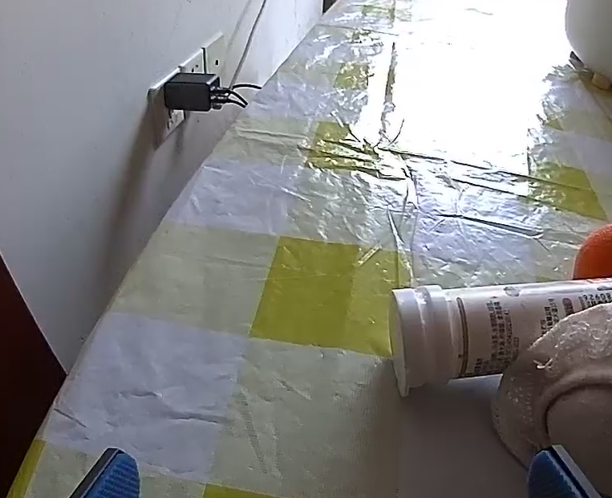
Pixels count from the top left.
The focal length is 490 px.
Is the charger at 189,95 or is the white tube bottle at 489,332 the farther one from the camera?
The charger.
Report the depth value at the surface at 452,63. (in centimetres) A rough figure will do.
40cm.
Find the depth of the surface at 133,425. (in centimetres) A rough figure will do.
14cm.
How far does the camera sit from the surface at 561,226 (centimetres)? A rough figure will do.
23cm.
The surface at 512,324 and the surface at 23,351: which one is nearer to the camera?
The surface at 512,324.
If I'm looking through this camera, how far away is the surface at 456,254 (centimetres)? A rough figure will do.
21cm.
What is the distance between the camera and the surface at 52,436 (centimetres)? A rough figure will do.
14cm.
